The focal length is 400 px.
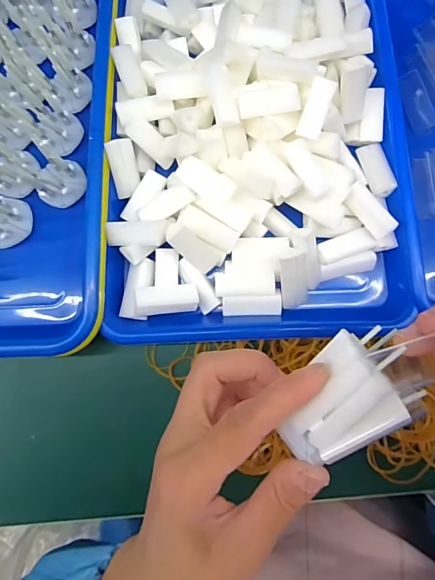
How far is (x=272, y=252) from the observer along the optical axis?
310 mm

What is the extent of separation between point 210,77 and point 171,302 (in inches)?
6.77

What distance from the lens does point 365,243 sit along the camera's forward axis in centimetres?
30.3

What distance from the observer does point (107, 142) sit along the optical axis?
11.84 inches

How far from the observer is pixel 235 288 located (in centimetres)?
30.8

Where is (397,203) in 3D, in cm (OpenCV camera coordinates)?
(14.2, -6.9, 30.1)

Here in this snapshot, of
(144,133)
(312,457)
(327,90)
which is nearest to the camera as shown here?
(312,457)

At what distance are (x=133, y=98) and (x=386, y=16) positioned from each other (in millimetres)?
234

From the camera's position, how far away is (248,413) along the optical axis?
7.48 inches

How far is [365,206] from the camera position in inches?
11.67

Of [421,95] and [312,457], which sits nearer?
[312,457]

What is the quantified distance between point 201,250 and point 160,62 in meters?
0.161

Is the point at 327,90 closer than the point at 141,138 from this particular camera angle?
Yes

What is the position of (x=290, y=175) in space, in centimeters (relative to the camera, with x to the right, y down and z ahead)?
(5.4, -8.5, 28.3)

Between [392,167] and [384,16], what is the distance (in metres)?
0.142

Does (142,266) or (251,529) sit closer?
(251,529)

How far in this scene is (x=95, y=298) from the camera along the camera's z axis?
29.2 centimetres

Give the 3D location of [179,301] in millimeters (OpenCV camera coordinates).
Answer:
(-28, 6, 309)

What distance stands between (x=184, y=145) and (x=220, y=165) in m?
0.036

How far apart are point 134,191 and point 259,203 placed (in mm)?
102

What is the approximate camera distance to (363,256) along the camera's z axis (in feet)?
1.022

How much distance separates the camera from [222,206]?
11.79 inches

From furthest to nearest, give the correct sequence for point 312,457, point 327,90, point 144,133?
1. point 144,133
2. point 327,90
3. point 312,457
